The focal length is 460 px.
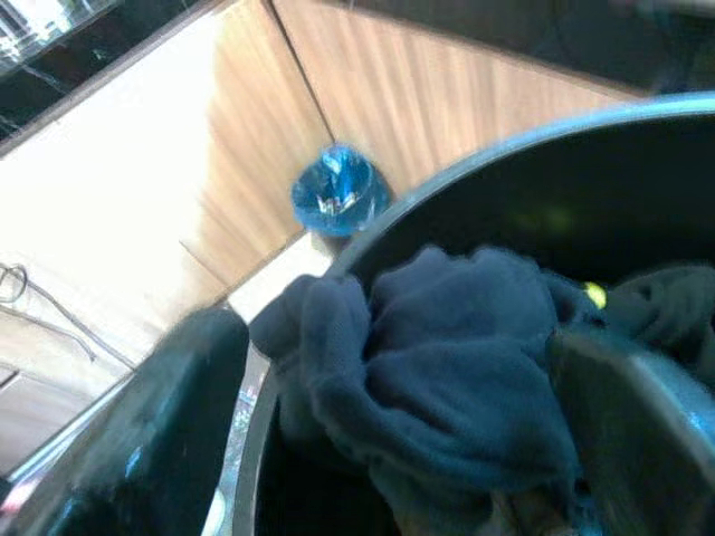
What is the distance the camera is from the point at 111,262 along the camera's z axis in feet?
3.399

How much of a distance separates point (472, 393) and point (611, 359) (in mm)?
45

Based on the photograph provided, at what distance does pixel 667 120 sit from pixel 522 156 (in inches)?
2.36

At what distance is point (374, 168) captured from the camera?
112.2 centimetres

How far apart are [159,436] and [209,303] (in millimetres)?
1257

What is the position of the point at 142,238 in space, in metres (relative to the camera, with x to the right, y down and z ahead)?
(-0.508, -0.066, 1.047)

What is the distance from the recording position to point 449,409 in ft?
0.368

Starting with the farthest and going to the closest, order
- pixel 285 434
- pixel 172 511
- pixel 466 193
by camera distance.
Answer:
pixel 466 193 → pixel 285 434 → pixel 172 511

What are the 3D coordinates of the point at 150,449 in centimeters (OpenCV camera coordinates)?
(-2.9, 2.5, 6.1)

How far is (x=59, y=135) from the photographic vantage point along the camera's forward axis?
2.829 feet

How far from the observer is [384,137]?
1.022 m

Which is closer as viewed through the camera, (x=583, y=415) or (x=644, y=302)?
(x=583, y=415)

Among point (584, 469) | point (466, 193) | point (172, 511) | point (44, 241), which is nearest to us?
point (172, 511)

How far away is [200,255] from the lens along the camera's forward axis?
1158mm

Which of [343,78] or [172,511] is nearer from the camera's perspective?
[172,511]

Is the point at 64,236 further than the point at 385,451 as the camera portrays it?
Yes

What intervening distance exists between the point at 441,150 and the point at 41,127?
750 mm

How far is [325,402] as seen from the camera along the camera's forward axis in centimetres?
11.5

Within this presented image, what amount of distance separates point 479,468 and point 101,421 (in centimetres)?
7.8

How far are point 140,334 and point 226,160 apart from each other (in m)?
0.517

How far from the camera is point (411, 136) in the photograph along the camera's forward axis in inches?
35.97

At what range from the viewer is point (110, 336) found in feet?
3.735

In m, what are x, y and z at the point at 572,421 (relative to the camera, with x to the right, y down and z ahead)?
(0.042, 0.031, 0.091)
